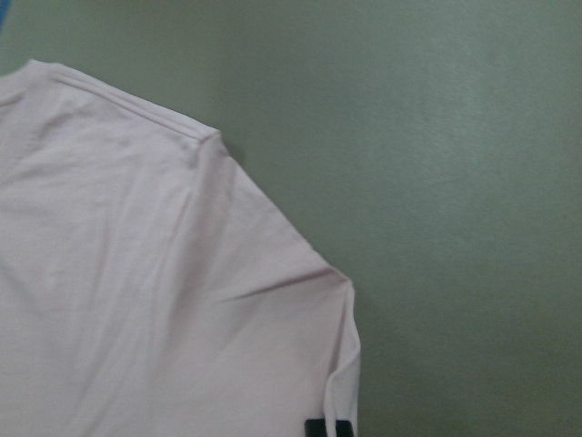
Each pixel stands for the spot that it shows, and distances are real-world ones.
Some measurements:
Between the spot at x=236, y=54 and the spot at x=347, y=178, how far is it?
Taking depth into account, the spot at x=347, y=178 and the spot at x=236, y=54 are 11.3 centimetres apart.
What distance separates the spot at x=229, y=88 from the camera?
From the viewpoint of this photo, the spot at x=229, y=88 is 26.6 centimetres away.
Please tell me the depth of the spot at x=82, y=338 as seen from the camera.
The picture puts the spot at x=82, y=338 at a depth of 23.0 centimetres.
distance from the spot at x=335, y=293 to the spot at x=115, y=249?
Straight-line distance, the spot at x=335, y=293 to the spot at x=115, y=249: 12.9 centimetres.
Can you tell how far the sleeve at x=273, y=259 is from the camera?
The sleeve at x=273, y=259 sits 23.0 centimetres from the camera.
Along the viewing direction, how far away is the spot at x=332, y=216?
The distance between the camera and the spot at x=332, y=216 comes out to 23.2 centimetres.
Depth estimate for the spot at x=347, y=178, please.
The spot at x=347, y=178 appears at a camera distance of 23.7 centimetres.
Does the spot at x=335, y=293 appear deeper in the image than the spot at x=236, y=54? Write 1 for yes and 0 for no.
0
